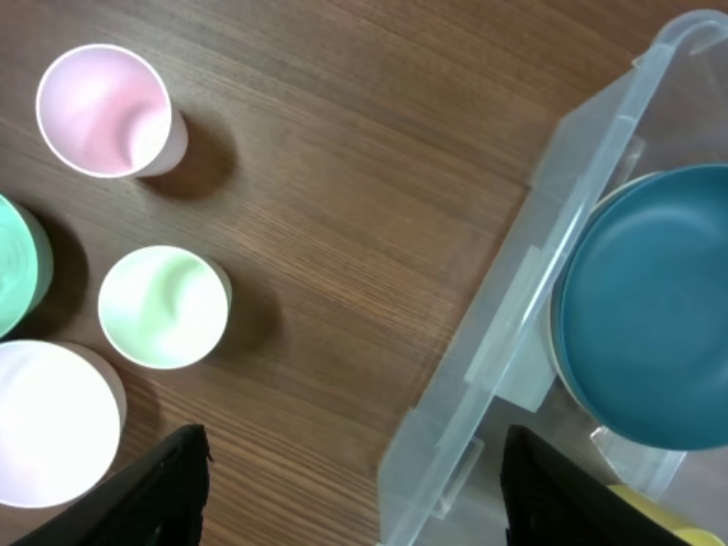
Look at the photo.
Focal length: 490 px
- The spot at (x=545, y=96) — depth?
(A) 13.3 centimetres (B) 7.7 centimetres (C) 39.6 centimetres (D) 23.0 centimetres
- C
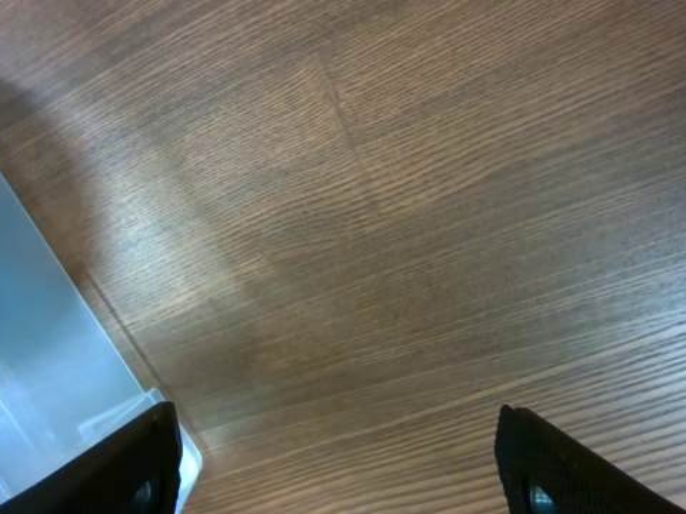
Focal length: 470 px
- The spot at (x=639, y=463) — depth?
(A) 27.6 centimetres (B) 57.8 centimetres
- A
